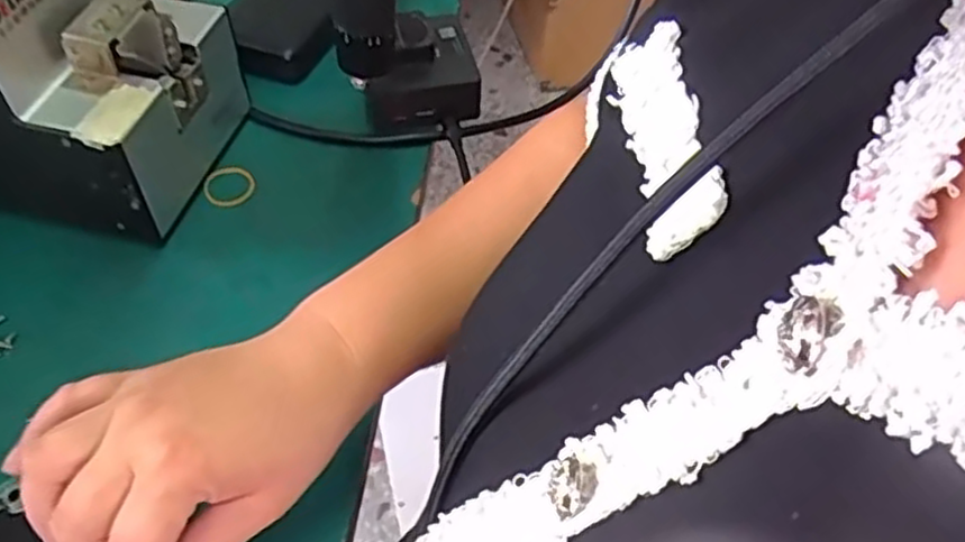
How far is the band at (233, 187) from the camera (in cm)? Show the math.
Edge pixels: (202, 187), (257, 187)
Real span ≈ 3.3 cm
Apparent span = 257 − 202 = 55 px
Focal length ≈ 810 px
Distance from the camera = focal length × real span / apparent span = 810 × 3.3 / 55 = 48.6 cm
